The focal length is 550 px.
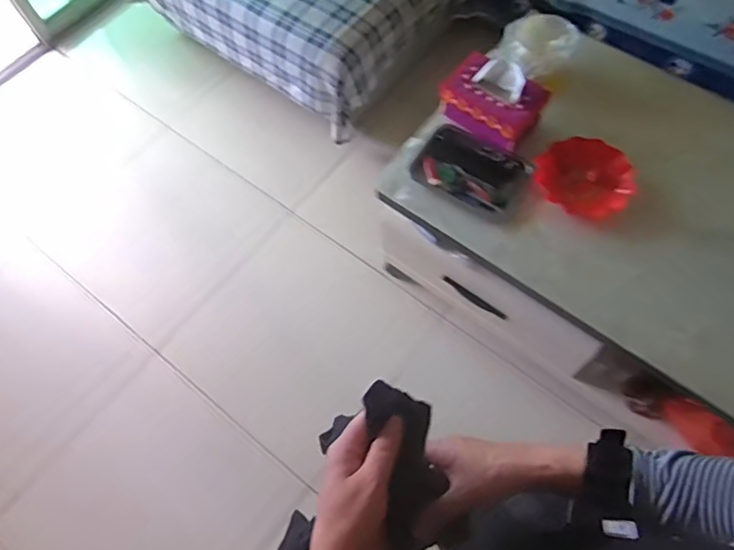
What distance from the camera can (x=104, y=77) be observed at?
7.740 ft

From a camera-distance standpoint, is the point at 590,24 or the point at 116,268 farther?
the point at 116,268

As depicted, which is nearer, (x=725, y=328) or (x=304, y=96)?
(x=725, y=328)

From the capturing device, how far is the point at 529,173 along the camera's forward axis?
1300 millimetres

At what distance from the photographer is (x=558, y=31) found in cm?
138.6

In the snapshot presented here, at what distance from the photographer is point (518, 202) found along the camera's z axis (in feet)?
4.201

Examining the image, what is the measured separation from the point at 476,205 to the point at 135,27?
1.784 metres

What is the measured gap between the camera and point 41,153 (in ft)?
7.439

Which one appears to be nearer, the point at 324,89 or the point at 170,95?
the point at 324,89

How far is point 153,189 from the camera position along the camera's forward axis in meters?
2.256

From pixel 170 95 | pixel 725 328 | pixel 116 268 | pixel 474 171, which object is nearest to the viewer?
pixel 725 328

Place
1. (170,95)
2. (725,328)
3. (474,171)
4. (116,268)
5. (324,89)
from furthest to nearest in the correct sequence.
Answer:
(170,95) > (116,268) > (324,89) > (474,171) > (725,328)

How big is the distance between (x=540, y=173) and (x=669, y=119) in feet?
1.432

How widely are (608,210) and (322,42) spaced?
3.063ft

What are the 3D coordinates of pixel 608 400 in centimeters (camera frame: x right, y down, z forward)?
(63.0, 32.8, 143.4)

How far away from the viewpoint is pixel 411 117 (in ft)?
7.652

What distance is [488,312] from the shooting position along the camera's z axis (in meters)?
1.450

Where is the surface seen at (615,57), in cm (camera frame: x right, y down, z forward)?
(65.8, -57.6, 145.5)

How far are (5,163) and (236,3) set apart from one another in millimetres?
1215

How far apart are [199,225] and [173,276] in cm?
24.1

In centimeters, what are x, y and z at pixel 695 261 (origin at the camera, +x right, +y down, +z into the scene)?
(69.0, -2.8, 115.4)

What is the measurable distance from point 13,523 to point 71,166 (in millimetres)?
1410

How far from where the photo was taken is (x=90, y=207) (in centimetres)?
211.0
